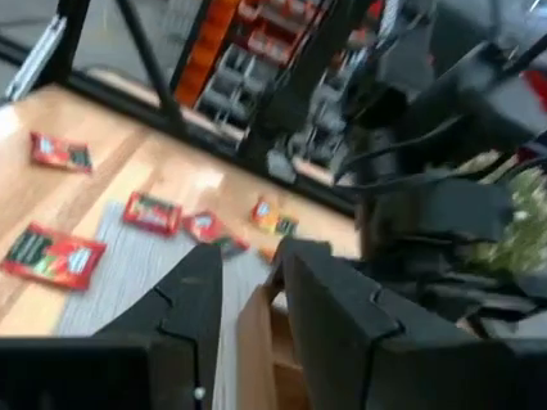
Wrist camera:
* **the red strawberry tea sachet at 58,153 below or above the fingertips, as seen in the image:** above
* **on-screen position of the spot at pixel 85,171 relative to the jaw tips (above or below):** above
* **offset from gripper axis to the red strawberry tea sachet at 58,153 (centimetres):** left by 19.9 and down by 9.1
